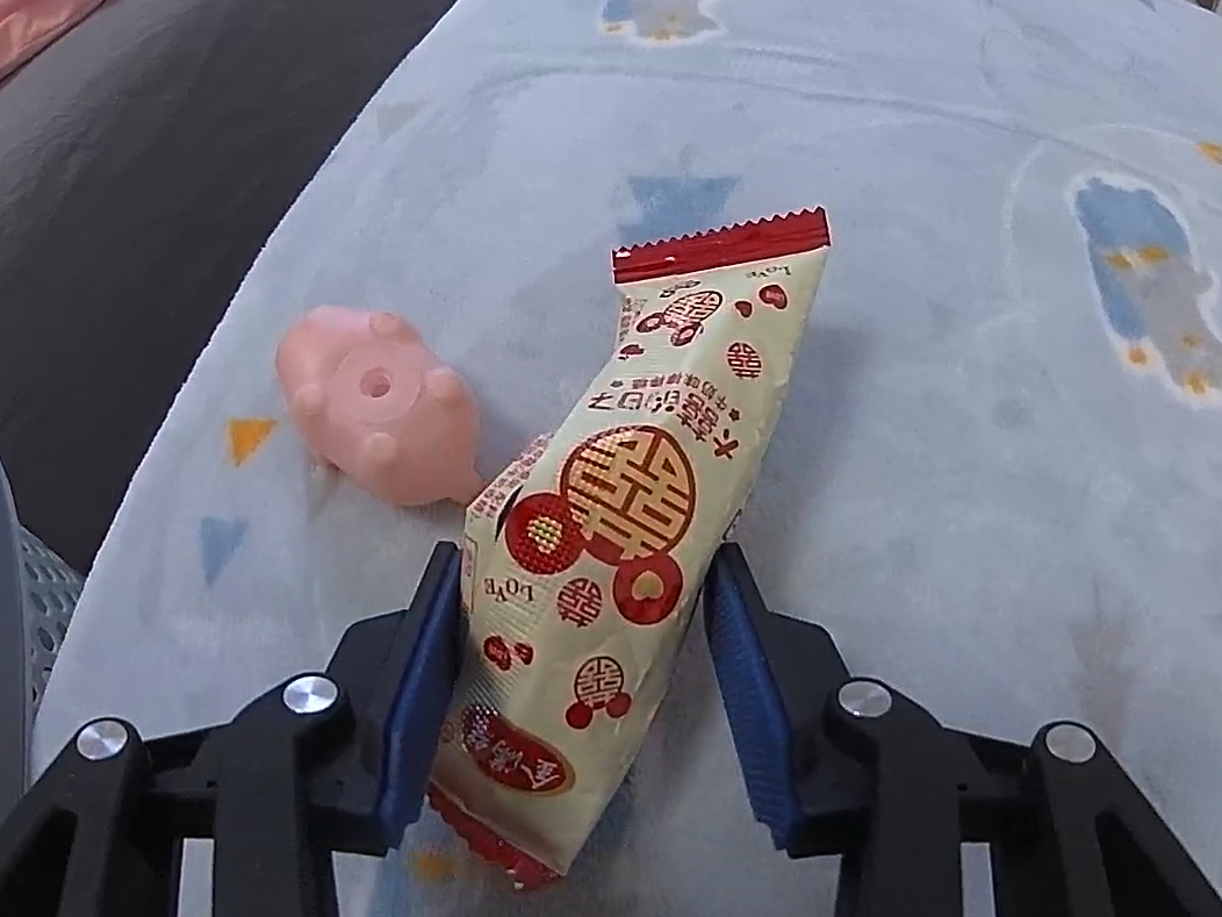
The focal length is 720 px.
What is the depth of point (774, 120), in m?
0.209
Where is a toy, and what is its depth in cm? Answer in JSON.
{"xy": [376, 405], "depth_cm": 13.5}
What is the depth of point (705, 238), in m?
0.143
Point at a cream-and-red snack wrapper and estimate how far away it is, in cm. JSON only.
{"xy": [589, 546], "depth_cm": 10.3}
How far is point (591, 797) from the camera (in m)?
0.096
